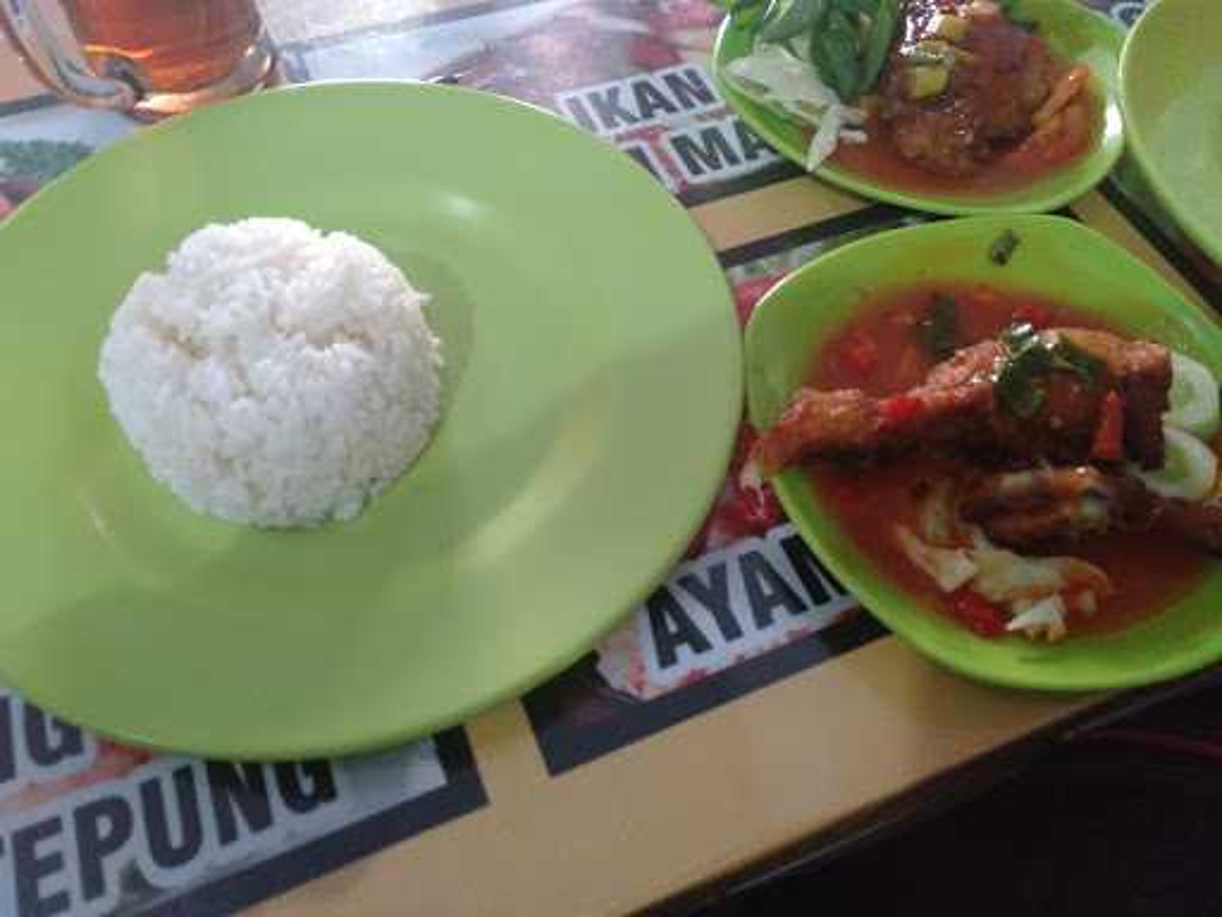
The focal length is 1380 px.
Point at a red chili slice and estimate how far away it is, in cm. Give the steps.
Pixel: (1111, 431)
Opposite edges: (1106, 459), (1113, 392)
Size in the image = sqrt((1113 - 1106)**2 + (459 - 392)**2) = 67 px
Physical size ~ 2.0 cm
Distance = focal length * physical size / size in the image = 1380 * 2.0 / 67 = 41.2 cm
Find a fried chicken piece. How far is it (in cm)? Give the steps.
Pixel: (984, 414)
Opposite edges: (764, 433), (1170, 385)
Size in the image = sqrt((1170 - 764)**2 + (433 - 385)**2) = 409 px
Physical size ~ 12.3 cm
Distance = focal length * physical size / size in the image = 1380 * 12.3 / 409 = 41.5 cm
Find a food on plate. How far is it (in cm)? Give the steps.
Pixel: (273, 373)
Opposite edges: (101, 352), (440, 395)
Size in the image = sqrt((440 - 101)**2 + (395 - 352)**2) = 342 px
Physical size ~ 10.5 cm
Distance = focal length * physical size / size in the image = 1380 * 10.5 / 342 = 42.4 cm
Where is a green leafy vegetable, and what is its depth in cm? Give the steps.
Pixel: (1037, 366)
Opposite edges: (996, 380), (1099, 359)
Size in the image = sqrt((1099 - 996)**2 + (380 - 359)**2) = 105 px
Physical size ~ 3.2 cm
Distance = focal length * physical size / size in the image = 1380 * 3.2 / 105 = 42.1 cm
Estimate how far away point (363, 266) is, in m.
0.45
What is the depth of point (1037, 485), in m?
0.41
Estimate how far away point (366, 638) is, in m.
0.38
